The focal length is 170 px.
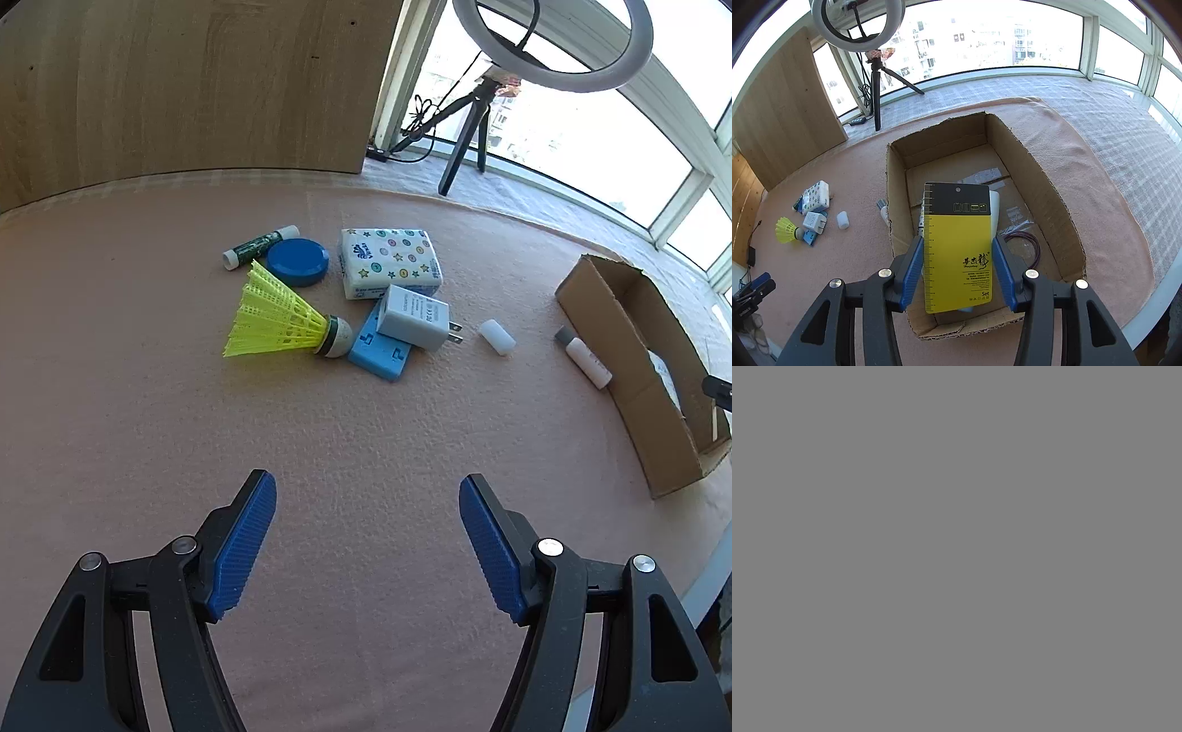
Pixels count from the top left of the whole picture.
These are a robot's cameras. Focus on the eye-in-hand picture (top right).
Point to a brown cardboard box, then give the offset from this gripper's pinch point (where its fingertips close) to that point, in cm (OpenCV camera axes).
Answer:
(1049, 197), offset (9.8, -3.4, 4.0)

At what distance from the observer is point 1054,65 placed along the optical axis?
0.473 meters

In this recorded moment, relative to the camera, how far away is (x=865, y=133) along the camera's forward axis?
0.405m

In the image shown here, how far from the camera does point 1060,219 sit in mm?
157

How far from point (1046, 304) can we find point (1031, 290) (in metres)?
0.013

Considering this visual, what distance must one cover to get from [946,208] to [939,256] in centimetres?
3.4

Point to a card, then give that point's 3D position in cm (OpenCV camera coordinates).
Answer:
(957, 247), at (0.0, 3.6, 11.6)

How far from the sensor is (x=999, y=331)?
0.148 m

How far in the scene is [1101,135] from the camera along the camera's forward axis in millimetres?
281

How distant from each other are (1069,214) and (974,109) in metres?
0.320

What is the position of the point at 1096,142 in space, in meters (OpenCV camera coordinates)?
(0.296, -0.114, 0.272)

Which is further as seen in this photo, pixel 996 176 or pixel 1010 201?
pixel 996 176

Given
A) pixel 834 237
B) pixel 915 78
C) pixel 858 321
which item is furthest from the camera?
pixel 915 78

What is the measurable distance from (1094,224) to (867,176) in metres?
0.400

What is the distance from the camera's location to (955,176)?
264 mm

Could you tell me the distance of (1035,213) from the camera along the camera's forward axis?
0.203 metres

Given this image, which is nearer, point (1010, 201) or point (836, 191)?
point (1010, 201)

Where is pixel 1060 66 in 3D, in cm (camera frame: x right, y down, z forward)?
(42.3, -53.5, 47.4)

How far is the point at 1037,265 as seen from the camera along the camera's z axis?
0.176 meters
